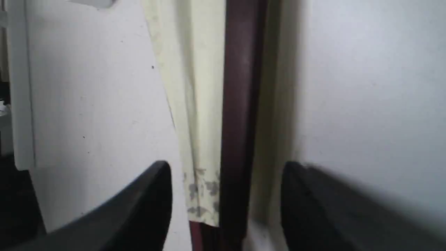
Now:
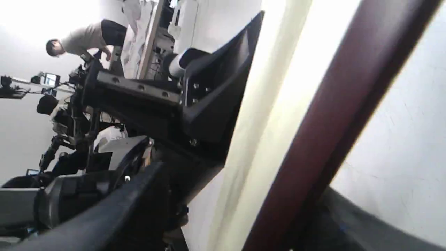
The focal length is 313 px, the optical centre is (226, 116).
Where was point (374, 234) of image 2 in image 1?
on the gripper
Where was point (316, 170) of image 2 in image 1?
on the gripper
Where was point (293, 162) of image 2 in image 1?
on the gripper
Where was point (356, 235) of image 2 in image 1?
on the gripper
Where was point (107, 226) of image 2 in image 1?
on the gripper
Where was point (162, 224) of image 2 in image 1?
on the gripper
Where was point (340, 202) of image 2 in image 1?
on the gripper
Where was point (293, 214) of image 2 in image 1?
on the gripper
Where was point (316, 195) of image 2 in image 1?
on the gripper
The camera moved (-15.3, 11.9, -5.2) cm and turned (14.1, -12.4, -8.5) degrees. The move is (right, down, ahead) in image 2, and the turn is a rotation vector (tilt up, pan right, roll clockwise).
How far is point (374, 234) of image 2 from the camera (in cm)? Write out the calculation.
Same point in image 1: it moves with the camera, so can't triangulate
Depth by eye: about 6.8 cm
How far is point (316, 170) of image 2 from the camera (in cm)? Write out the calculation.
Same point in image 1: it moves with the camera, so can't triangulate
Depth by eye: about 7.8 cm
